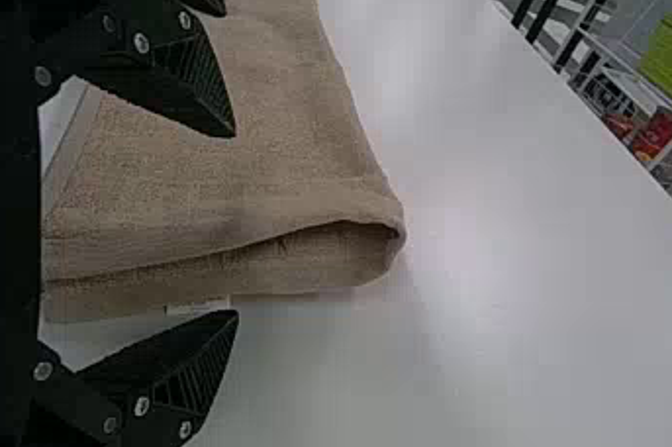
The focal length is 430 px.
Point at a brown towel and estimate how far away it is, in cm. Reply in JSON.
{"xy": [192, 218], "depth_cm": 20.2}
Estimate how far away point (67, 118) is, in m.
0.257
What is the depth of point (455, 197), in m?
0.345
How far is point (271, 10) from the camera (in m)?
0.401
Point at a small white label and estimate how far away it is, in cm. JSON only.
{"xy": [171, 308], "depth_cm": 19.4}
